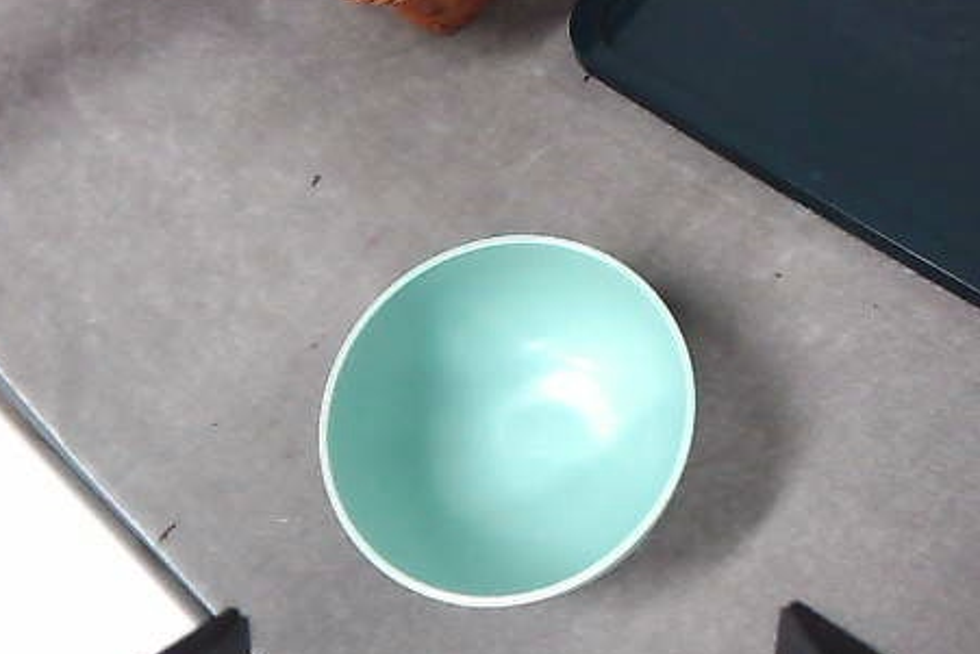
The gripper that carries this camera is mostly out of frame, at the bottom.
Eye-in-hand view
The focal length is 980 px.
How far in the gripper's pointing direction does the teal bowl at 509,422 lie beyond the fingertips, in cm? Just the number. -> 22.0
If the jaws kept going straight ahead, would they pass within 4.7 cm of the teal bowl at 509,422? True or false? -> False
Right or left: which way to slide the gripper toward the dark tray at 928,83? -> right
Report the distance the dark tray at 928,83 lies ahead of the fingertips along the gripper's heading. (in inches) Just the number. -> 10.6
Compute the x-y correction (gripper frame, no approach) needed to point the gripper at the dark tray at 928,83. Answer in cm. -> right by 15.0; up by 5.1
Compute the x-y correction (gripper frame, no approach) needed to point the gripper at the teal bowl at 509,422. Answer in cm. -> left by 0.2; down by 6.1
